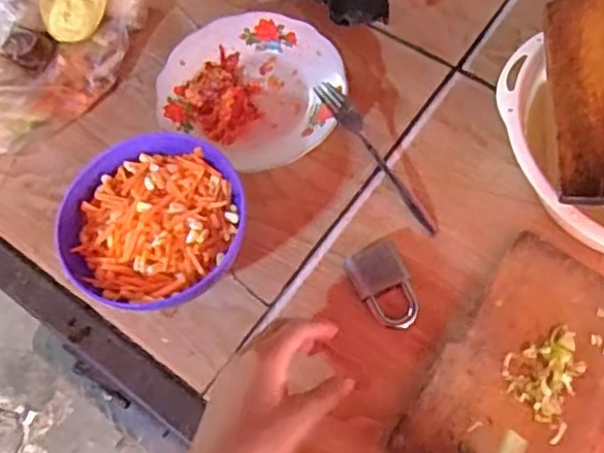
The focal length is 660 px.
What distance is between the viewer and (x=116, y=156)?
582 mm

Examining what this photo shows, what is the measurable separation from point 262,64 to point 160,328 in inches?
11.25

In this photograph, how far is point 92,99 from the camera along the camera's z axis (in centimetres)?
68.0

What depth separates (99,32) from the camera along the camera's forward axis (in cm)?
69.3

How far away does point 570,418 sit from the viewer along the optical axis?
0.50m

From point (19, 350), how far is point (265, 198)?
3.588 ft

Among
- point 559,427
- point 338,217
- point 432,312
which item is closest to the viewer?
point 559,427

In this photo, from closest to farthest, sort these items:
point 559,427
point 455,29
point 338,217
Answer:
point 559,427
point 338,217
point 455,29

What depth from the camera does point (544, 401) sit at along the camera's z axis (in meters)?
0.51

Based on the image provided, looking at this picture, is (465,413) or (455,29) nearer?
(465,413)

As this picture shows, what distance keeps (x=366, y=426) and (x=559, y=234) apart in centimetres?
23.7

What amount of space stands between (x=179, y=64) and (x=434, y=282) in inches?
13.08

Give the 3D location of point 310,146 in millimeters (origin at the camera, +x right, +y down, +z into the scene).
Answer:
(9, -77, 619)

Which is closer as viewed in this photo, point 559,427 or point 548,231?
point 559,427

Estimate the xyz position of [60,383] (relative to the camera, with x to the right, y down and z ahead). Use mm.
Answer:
(-513, 333, 1459)

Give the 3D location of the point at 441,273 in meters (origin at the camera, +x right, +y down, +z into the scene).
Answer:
(0.123, 0.041, 0.571)

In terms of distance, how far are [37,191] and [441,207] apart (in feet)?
1.29

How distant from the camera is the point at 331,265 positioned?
595 mm

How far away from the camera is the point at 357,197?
24.32 inches

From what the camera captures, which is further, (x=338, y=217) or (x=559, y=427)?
(x=338, y=217)

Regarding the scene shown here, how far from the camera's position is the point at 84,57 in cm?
68.4

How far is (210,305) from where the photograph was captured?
592mm

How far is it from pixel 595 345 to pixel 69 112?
1.761 ft
